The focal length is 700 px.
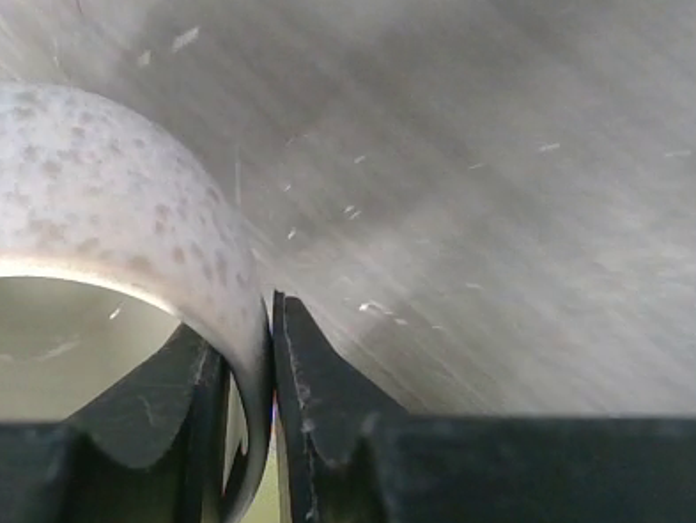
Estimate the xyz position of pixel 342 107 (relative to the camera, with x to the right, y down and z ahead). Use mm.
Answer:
(-2, -49, 219)

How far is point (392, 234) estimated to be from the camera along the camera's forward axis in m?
0.23

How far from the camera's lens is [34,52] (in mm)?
235

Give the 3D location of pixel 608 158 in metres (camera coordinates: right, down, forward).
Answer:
(0.074, -0.030, 0.208)

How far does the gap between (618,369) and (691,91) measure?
8.6 cm

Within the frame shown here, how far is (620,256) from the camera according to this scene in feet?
0.71

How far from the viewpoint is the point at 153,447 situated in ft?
0.23

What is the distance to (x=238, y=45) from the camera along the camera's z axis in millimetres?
219

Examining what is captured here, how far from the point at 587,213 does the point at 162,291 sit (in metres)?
0.15

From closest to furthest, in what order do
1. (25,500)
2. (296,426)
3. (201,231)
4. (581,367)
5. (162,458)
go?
(25,500)
(162,458)
(296,426)
(201,231)
(581,367)

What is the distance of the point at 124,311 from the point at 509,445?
131 mm

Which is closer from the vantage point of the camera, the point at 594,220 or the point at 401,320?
the point at 594,220

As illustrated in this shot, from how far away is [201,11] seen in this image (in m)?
0.22

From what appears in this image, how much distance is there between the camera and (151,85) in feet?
0.76

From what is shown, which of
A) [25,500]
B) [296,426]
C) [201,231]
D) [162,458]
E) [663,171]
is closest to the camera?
[25,500]

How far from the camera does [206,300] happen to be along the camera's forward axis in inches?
4.18

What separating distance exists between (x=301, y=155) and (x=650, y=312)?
116 mm

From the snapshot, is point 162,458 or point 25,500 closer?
point 25,500

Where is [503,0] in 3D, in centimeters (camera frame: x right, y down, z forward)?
(4.3, -7.3, 19.8)

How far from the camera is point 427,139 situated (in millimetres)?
217

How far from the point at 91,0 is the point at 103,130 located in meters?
0.14

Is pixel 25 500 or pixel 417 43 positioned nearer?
pixel 25 500
